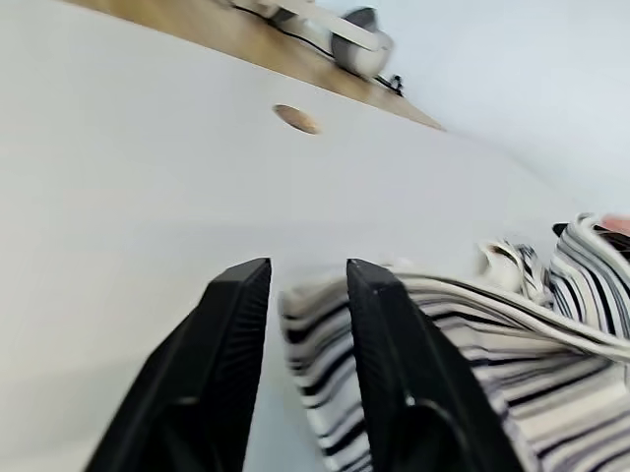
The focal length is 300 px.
Prompt: Camera-to-pixel (x=293, y=136) range?
Response: 0.250 m

Prompt: For this image, determine the depth of pixel (x=380, y=326).
Response: 0.063 m

Prompt: What is the depth value of pixel (x=306, y=138)?
Response: 0.259 m

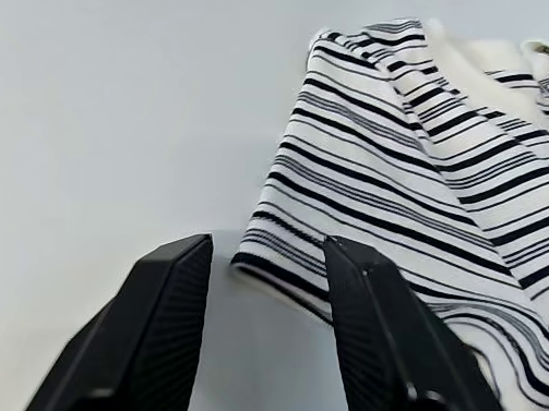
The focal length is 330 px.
Prompt: Camera-to-pixel (x=203, y=335) range?
Response: 0.089 m

Prompt: For this image, determine the depth of pixel (x=497, y=279).
Response: 0.113 m

Prompt: What is the depth value of pixel (x=377, y=196)?
Response: 0.127 m

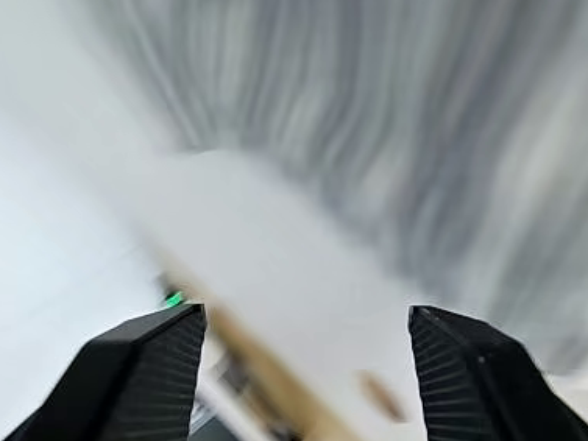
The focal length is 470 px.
Prompt: Camera-to-pixel (x=105, y=421) range?
Response: 0.059 m

Prompt: For this image, determine the depth of pixel (x=234, y=7).
Response: 0.187 m

Prompt: What is the depth value of pixel (x=247, y=150)?
Response: 0.250 m

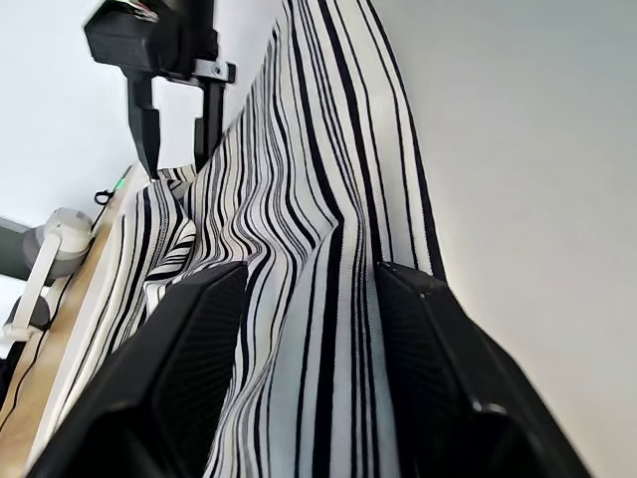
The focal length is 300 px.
Prompt: Camera-to-pixel (x=37, y=371) range?
Response: 0.510 m

Prompt: For this image, determine the depth of pixel (x=307, y=234).
Response: 0.135 m

Prompt: What is the depth value of pixel (x=312, y=204)?
Response: 0.140 m

